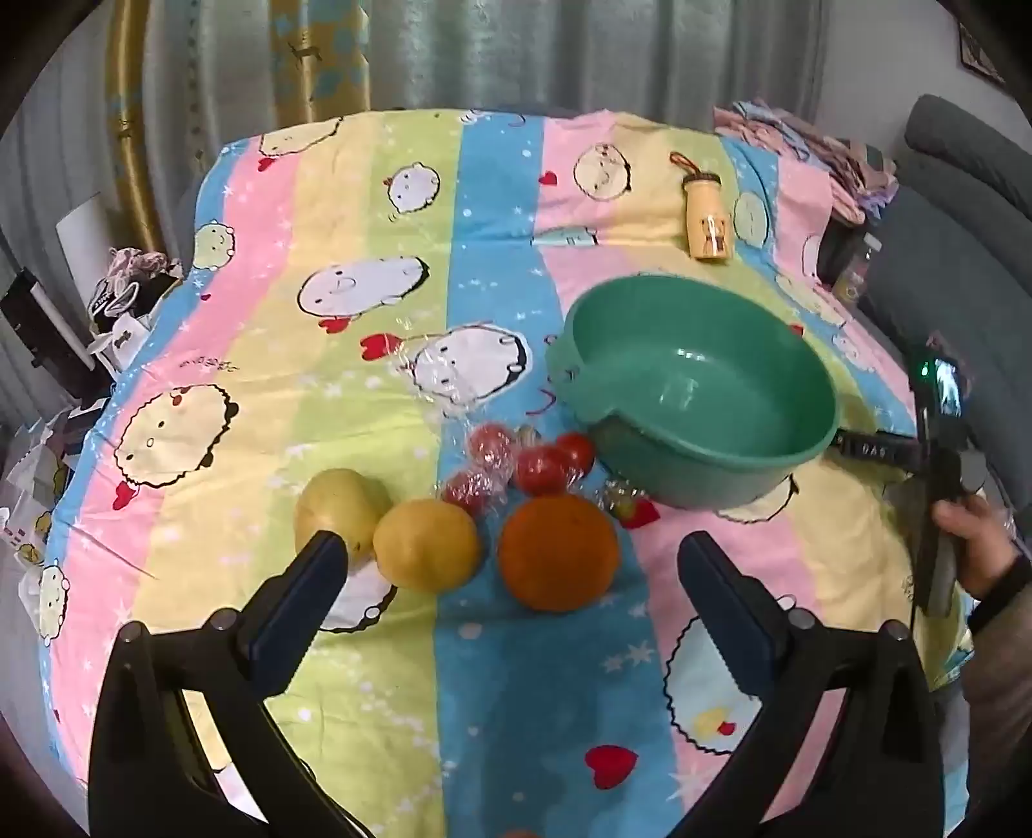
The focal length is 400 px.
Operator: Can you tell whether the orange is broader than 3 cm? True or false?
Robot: true
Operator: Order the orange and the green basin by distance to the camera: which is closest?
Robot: the orange
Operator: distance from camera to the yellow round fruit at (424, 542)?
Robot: about 18.6 cm
